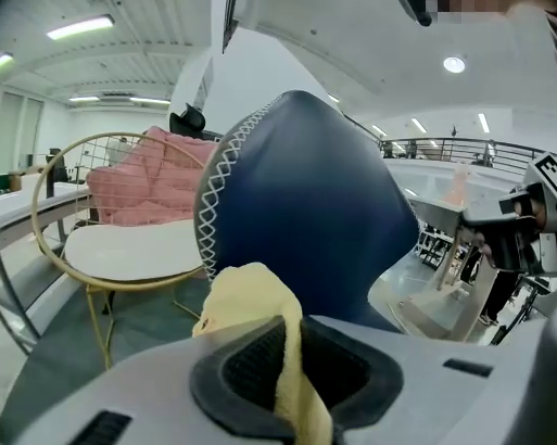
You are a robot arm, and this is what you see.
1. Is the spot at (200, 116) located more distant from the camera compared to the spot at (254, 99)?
No
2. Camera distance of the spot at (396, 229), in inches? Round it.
12 in or so.
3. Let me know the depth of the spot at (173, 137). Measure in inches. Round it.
The camera is 35 in from the spot at (173, 137).
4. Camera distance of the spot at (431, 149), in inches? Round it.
The camera is 161 in from the spot at (431, 149).
